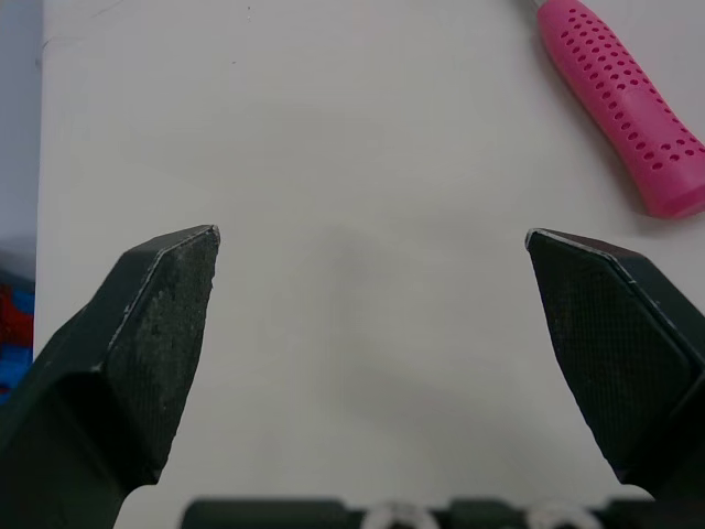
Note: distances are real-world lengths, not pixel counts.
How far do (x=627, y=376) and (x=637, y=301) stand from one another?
0.038ft

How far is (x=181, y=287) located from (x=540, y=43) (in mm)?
203

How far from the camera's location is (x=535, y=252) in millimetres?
96

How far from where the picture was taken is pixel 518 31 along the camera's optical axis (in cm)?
20.9

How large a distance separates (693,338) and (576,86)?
0.154 meters

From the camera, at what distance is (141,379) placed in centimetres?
6.1

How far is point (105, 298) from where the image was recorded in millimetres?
61

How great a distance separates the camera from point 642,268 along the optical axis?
0.223 ft

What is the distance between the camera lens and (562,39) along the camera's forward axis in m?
0.185

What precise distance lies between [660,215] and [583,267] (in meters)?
0.095

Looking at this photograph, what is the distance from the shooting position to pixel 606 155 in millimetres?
164

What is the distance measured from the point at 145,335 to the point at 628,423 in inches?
2.90

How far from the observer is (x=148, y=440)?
6.3 centimetres

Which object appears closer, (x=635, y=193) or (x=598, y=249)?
(x=598, y=249)

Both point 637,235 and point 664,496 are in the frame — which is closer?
point 664,496

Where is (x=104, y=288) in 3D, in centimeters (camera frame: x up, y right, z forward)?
(-0.4, -3.6, 6.2)

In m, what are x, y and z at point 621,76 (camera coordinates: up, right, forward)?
(0.072, 0.103, 0.164)

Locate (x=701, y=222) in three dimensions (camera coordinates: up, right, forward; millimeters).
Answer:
(14, 116, 142)

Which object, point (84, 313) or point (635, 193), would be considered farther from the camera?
point (635, 193)

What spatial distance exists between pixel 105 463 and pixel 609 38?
21.7 centimetres

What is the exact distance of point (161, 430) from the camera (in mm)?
67
